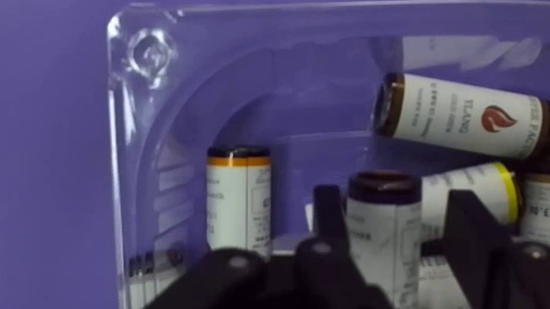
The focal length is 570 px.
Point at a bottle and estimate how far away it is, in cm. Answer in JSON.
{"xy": [440, 113], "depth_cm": 19.7}
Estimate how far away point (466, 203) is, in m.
0.159
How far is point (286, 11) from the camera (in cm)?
22.0
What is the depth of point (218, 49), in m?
0.221
